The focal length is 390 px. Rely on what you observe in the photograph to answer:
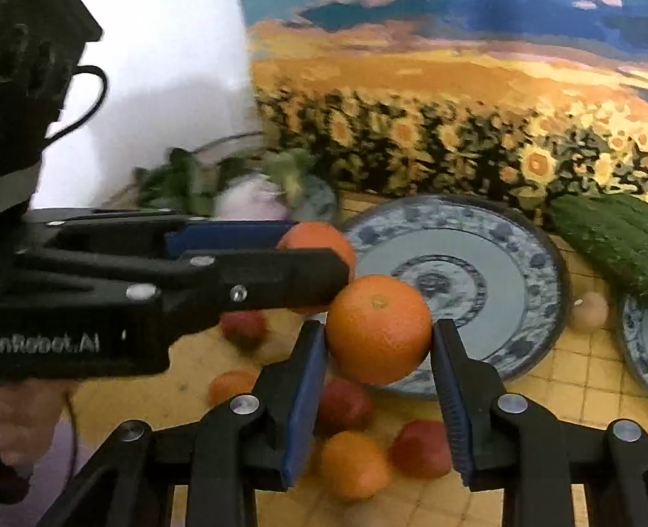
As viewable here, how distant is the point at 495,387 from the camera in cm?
8.1

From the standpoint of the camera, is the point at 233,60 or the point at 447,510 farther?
the point at 233,60

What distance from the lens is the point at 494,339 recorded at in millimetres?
210

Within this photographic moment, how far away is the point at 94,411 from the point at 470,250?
30.8cm

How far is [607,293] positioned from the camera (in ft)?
0.696

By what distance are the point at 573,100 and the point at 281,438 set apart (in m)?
0.261

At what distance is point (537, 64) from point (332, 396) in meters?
0.243

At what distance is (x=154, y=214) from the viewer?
0.153 meters

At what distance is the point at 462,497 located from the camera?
158mm

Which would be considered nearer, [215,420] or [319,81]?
[215,420]

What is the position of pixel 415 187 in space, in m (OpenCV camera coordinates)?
(0.078, -0.065, 0.325)

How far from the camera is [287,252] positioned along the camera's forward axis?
0.120 metres

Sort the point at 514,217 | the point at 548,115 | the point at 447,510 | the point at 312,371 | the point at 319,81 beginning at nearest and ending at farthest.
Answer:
the point at 312,371 → the point at 447,510 → the point at 548,115 → the point at 514,217 → the point at 319,81

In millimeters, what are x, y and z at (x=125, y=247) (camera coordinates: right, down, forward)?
(-81, -5, 142)

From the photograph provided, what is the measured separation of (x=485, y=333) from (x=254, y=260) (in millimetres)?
162

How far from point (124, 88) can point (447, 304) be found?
42.1cm

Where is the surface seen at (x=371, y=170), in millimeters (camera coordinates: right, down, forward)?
(42, -84, 340)

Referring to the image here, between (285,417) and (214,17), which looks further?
(214,17)

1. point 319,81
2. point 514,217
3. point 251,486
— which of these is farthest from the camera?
point 319,81

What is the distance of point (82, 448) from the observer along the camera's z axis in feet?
0.712

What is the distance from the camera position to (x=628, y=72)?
167 millimetres

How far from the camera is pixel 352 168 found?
35.1cm

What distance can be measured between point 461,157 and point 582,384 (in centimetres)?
19.1
